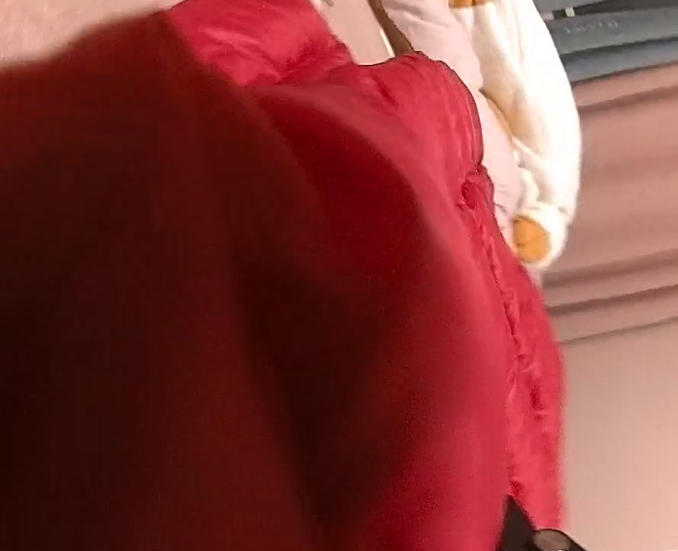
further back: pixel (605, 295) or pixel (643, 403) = pixel (605, 295)
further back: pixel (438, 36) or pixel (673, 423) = pixel (673, 423)
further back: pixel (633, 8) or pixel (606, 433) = pixel (606, 433)
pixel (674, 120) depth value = 111.5 centimeters
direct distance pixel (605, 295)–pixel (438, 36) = 138.2 centimeters
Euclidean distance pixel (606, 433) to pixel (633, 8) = 128.7 centimeters
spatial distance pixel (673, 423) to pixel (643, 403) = 13.7 centimeters
